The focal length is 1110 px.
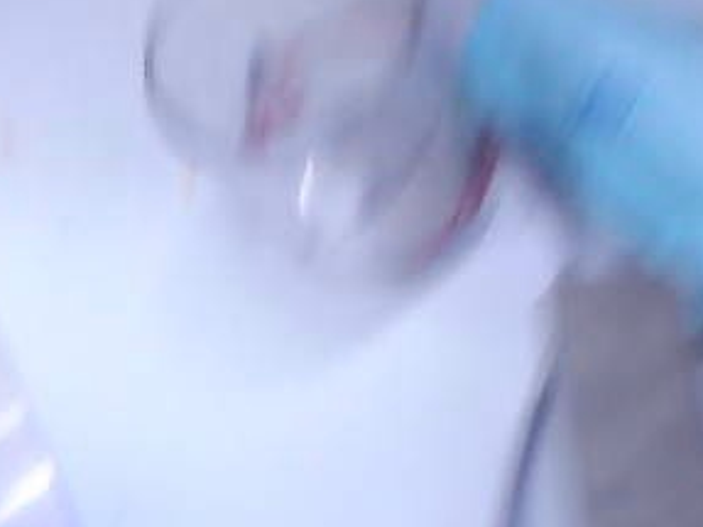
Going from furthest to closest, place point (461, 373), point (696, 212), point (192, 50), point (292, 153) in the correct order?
point (192, 50) → point (292, 153) → point (461, 373) → point (696, 212)

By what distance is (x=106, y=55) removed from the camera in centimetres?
42.1

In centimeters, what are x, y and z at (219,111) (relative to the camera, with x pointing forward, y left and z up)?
(39.1, 4.6, 5.3)

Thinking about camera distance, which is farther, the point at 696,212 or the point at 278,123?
the point at 278,123

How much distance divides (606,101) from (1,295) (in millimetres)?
219

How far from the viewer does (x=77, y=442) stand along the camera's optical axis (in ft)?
1.158

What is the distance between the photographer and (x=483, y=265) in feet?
1.072

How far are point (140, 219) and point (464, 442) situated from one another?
0.471ft

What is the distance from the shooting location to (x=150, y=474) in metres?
0.338

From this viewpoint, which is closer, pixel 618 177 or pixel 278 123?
pixel 618 177

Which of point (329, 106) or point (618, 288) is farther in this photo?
point (329, 106)

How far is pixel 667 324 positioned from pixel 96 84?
230 millimetres

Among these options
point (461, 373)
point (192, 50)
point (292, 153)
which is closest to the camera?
point (461, 373)

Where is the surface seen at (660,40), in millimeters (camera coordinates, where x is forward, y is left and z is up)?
(294, -80, 57)

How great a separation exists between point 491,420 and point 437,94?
10.1cm

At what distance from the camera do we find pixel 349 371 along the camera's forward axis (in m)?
0.329

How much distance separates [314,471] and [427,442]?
0.113 ft

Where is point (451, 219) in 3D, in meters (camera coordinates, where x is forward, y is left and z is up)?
(0.320, -0.029, 0.013)

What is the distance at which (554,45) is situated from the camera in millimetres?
308

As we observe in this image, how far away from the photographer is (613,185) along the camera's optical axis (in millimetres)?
302

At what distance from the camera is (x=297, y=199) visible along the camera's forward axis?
13.99 inches

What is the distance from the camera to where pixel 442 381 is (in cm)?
31.7

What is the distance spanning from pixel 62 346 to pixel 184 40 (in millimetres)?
121
